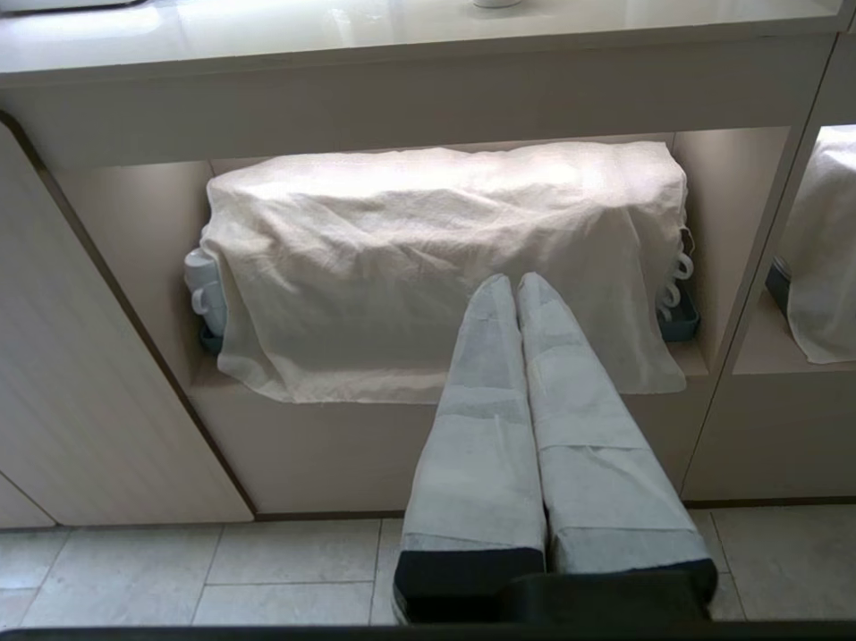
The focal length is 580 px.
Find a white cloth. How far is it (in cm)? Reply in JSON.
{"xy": [436, 266], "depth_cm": 85.3}
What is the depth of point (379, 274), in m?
0.864
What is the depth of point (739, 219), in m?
0.737
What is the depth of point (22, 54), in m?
0.595
